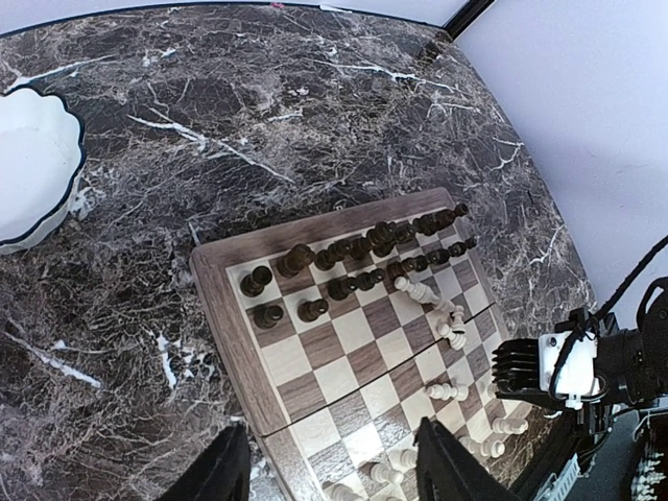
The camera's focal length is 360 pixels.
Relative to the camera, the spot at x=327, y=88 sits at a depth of 39.9 centimeters.
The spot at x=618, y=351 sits 19.5 centimeters from the camera.
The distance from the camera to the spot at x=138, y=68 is 29.7 centimeters.
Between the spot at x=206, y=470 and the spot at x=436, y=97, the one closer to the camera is the spot at x=206, y=470.
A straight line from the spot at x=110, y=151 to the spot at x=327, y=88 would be 25.7 centimeters long.
